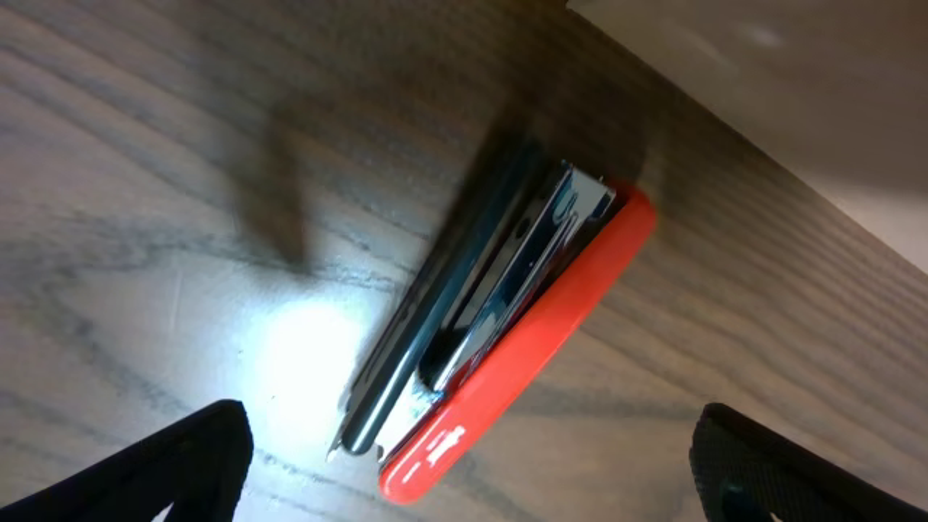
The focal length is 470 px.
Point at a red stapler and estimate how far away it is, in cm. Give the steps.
Pixel: (508, 290)
Edge pixels: (379, 450), (591, 177)
Apparent size = sqrt((591 - 379)^2 + (450 - 177)^2) = 346 px
True size: about 8.8 cm
Distance from the camera = focal length * true size / apparent size = 470 * 8.8 / 346 = 12.0 cm
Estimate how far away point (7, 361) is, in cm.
12.2
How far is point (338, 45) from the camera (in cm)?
10.3
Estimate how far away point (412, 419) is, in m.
0.122
